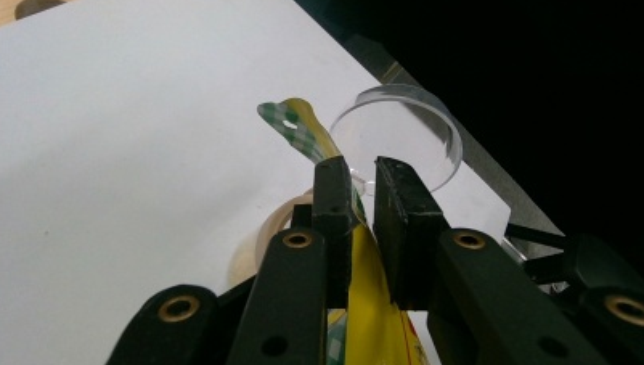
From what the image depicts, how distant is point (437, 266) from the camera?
0.243ft

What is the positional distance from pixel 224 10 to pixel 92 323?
324 millimetres

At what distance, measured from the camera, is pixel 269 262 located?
68 mm

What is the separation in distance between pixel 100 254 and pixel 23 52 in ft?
0.572

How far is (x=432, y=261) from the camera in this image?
0.082 m

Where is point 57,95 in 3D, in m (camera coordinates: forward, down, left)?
(0.274, -0.068, 0.208)

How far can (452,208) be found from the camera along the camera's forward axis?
1.389 feet

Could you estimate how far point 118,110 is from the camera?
0.953 feet

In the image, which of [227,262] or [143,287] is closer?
[143,287]

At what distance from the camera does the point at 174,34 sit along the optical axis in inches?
13.48

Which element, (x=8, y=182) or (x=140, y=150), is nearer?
(x=8, y=182)

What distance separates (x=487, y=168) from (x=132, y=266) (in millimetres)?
1449

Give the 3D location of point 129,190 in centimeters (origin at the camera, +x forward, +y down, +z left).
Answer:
(27.1, 0.6, 14.9)

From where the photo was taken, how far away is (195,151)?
0.307m

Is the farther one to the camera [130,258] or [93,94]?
[93,94]

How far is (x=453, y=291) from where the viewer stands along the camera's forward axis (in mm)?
66

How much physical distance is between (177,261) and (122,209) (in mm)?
56

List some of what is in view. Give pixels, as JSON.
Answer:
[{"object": "clear disc", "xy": [399, 134]}]
